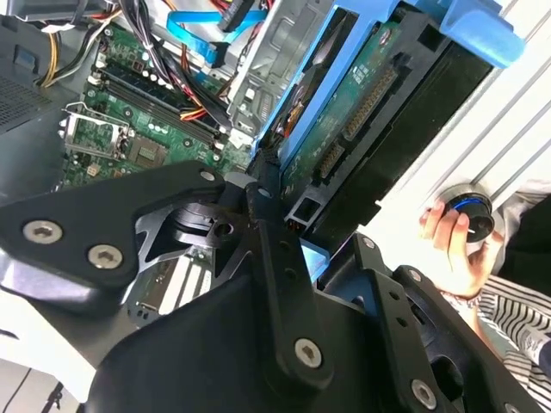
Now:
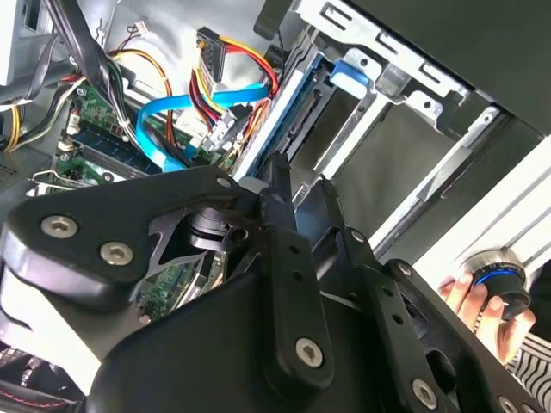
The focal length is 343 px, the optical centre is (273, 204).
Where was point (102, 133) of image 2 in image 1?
[125, 70]
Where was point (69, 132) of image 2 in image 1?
[98, 65]
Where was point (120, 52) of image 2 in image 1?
out of view
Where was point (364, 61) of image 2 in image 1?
out of view
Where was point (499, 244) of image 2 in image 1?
[468, 179]
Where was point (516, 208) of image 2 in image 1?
[481, 143]
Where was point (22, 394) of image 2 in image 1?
hidden
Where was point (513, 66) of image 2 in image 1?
out of view
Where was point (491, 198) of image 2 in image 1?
[459, 133]
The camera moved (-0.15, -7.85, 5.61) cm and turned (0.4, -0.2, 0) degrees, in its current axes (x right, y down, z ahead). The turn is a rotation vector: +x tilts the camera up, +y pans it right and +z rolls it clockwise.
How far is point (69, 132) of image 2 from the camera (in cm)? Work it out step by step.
Match in image 1: (98, 65)
Lens distortion: small
Without the rotation = (98, 65) rotated by (-0.4, 0.2, 0) degrees = (100, 68)
Parallax in y = 68 − 132 = -64 px
Pixels from centre = 68 − 204 = -136 px
Depth = (focal length × move down − pixels from centre × move ahead) ÷ parallax = (343 × (-7.85) − (-136) × 5.61) ÷ (-64) = (-2692.55 − (-762.96)) ÷ (-64) = -1929.59 ÷ (-64) = 30.1 cm
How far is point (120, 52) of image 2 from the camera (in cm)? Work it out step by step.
Match in image 1: out of view, so can't triangulate
Depth ≈ 27.3 cm
